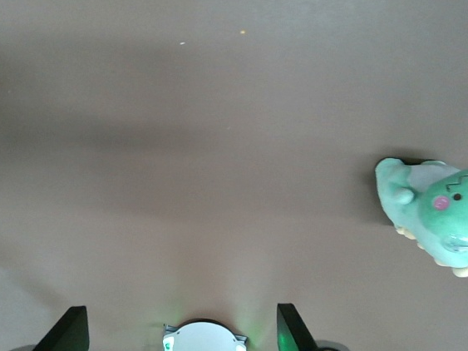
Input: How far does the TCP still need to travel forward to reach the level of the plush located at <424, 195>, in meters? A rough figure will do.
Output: 0.24 m
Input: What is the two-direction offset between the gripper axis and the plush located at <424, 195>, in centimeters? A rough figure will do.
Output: right: 29 cm and up: 3 cm
